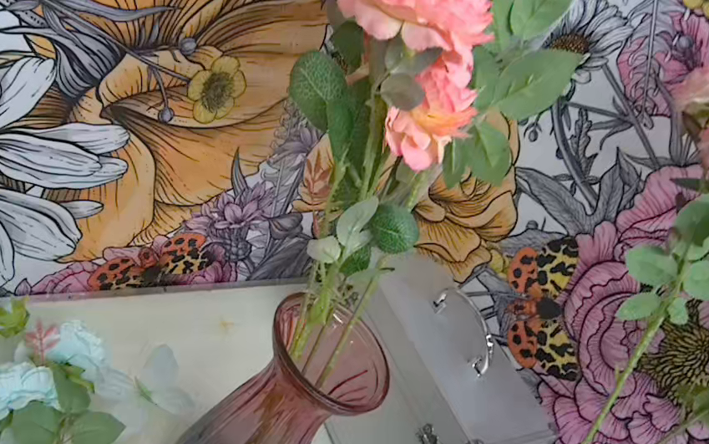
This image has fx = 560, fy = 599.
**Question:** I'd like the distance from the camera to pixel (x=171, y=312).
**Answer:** 25in

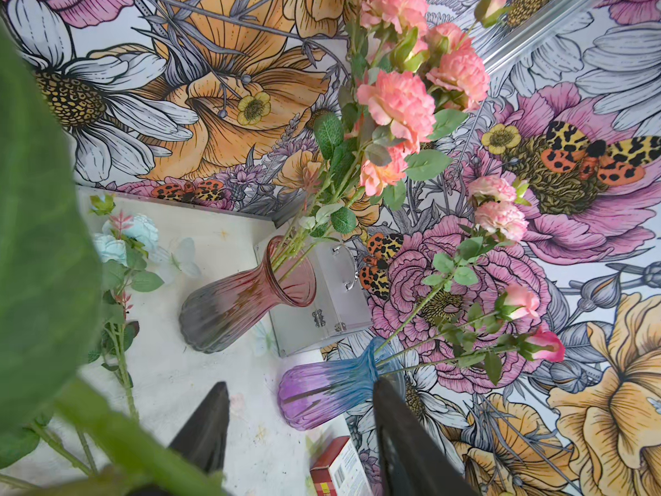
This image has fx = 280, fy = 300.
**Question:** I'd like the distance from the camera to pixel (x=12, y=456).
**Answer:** 9in

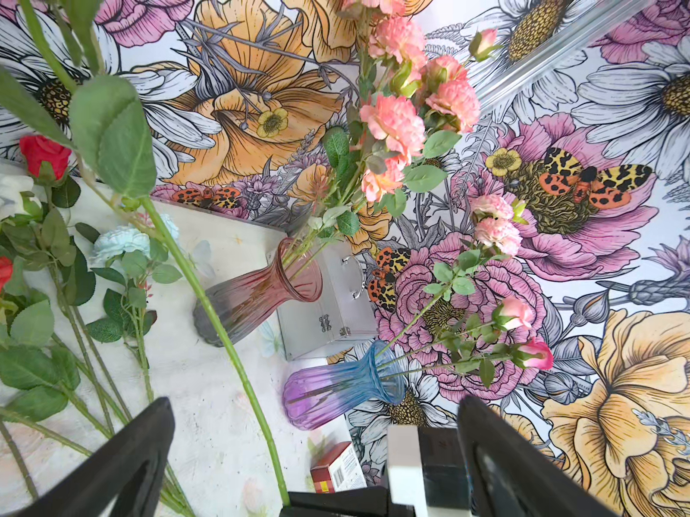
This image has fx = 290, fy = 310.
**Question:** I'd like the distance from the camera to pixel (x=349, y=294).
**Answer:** 26in

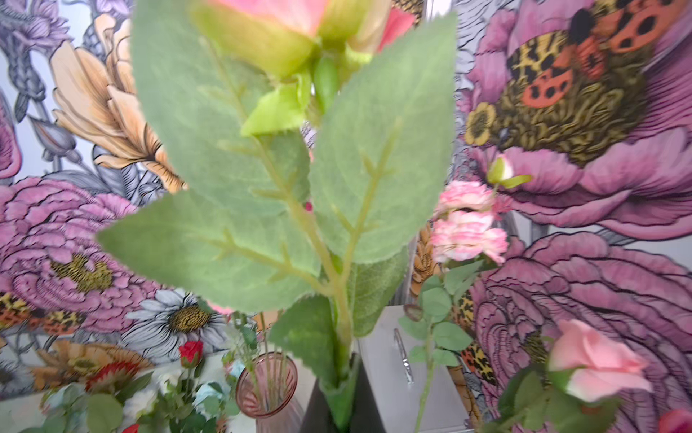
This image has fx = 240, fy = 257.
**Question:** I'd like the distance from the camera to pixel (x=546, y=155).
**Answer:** 11in

